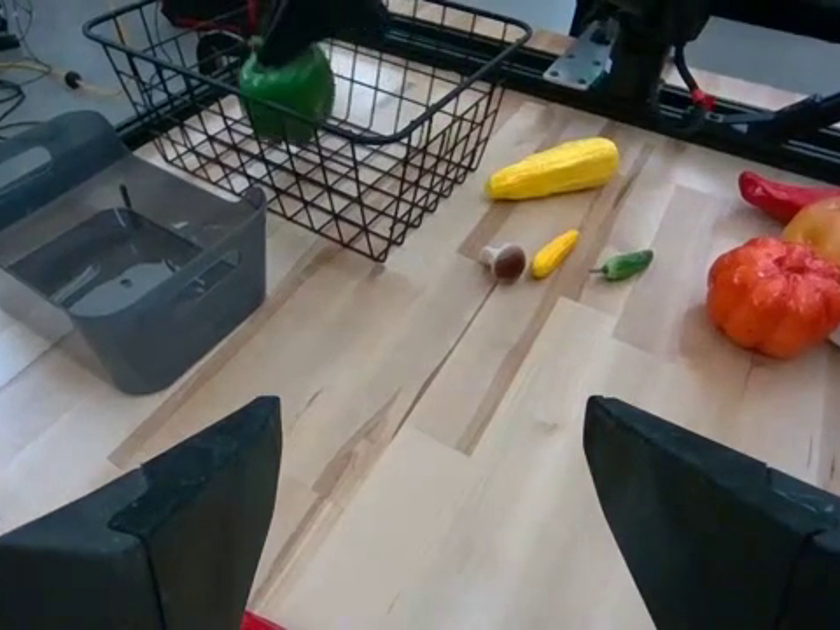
### Does dragging the yellow squash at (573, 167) rightward take it away from the middle of the image?
yes

### To blur out the red-orange tomato at (777, 300) for privacy, which half of the image can stay sharp, left or right?
left

### Which appears later when sweeping across the photo from right to left, the yellow squash or the red-orange tomato at (777, 300)?
the yellow squash

### Ranking the objects by how close they appear to the image's bottom edge, closest first, does the yellow squash rank above the red-orange tomato at (777, 300)?
no

